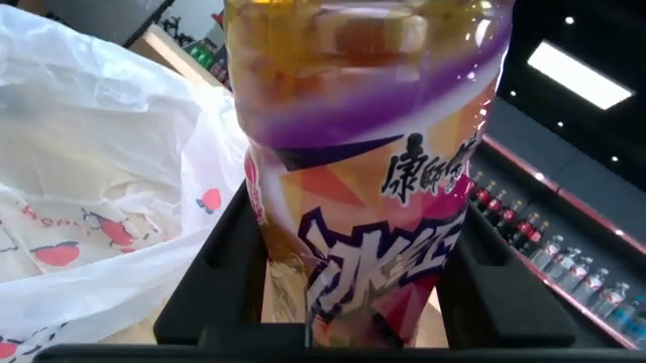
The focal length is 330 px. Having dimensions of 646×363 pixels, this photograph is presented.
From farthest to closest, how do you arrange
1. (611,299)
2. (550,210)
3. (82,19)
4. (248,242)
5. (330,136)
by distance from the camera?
1. (550,210)
2. (611,299)
3. (82,19)
4. (248,242)
5. (330,136)

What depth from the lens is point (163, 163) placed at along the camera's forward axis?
17.35 inches

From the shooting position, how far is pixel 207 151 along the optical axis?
1.169 ft

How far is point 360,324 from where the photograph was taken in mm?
87

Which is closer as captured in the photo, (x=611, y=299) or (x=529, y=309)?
(x=529, y=309)

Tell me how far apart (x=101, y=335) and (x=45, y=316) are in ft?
0.167

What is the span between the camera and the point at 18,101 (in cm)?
37.3

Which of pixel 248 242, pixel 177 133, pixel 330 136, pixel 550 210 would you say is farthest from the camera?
pixel 550 210

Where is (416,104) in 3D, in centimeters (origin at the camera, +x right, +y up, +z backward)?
(1.7, 1.4, -6.0)

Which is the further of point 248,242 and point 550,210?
point 550,210

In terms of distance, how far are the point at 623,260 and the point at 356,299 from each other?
2.093m

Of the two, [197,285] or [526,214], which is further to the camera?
[526,214]

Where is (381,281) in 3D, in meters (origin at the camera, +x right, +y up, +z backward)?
(0.015, -0.025, -0.080)

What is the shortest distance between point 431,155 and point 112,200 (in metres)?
0.454

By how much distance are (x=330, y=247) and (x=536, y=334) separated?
0.143 ft

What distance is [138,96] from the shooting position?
1.267 ft

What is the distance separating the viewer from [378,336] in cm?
9.0

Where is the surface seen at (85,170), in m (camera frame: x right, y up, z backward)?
(-0.299, 0.012, -0.421)

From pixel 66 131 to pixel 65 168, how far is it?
0.048 m

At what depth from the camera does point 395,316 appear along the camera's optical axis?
87mm

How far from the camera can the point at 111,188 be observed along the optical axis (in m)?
0.433

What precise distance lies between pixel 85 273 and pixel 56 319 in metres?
0.032

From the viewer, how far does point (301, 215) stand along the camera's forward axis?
0.241ft
